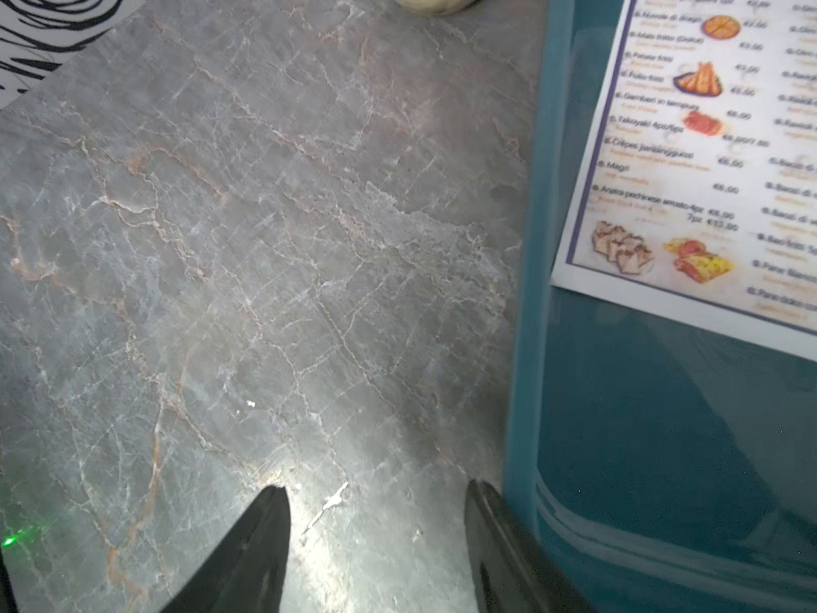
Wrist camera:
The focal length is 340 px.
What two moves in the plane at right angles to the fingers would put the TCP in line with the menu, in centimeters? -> right: 15.6; up: 4.8
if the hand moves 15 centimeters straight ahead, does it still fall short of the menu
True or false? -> false
